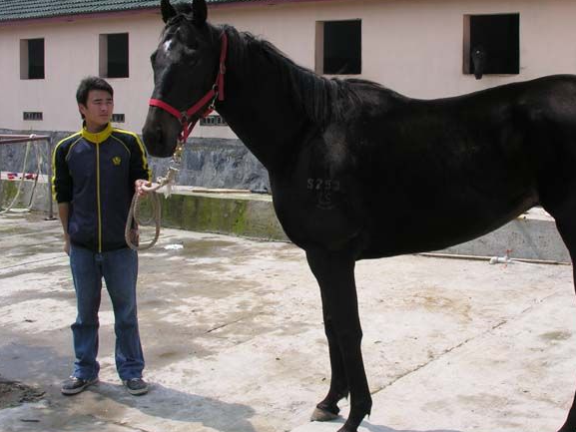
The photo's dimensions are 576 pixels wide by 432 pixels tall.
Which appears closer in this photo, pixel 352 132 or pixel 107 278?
pixel 352 132

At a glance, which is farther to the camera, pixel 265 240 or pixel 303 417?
pixel 265 240

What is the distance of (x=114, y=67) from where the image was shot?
19.0 m

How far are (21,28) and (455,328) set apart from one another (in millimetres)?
15511

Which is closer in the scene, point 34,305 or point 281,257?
point 34,305

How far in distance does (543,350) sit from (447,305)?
1303 millimetres

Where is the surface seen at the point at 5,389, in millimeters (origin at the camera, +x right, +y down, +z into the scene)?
(-1626, 1000, 5068)

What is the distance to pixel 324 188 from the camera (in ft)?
12.9

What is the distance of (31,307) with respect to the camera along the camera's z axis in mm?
6967

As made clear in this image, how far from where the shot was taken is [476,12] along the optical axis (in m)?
12.0

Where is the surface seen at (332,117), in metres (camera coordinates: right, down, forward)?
(0.21, -0.47, 4.01)

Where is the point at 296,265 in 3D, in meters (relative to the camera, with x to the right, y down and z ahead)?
(0.09, 0.48, 8.32)

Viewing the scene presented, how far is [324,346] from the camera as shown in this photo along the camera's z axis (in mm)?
5656

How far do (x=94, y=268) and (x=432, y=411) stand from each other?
6.77 ft

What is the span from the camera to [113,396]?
16.0ft

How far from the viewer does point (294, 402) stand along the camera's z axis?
15.3ft

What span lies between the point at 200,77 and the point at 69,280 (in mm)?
4550

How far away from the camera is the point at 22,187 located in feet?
40.6

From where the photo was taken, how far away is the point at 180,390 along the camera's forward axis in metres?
4.95

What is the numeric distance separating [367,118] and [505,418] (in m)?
1.68

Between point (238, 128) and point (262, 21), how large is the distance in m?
10.7

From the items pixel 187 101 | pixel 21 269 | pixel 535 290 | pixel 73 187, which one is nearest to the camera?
pixel 187 101

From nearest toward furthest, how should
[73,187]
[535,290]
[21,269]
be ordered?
[73,187] < [535,290] < [21,269]
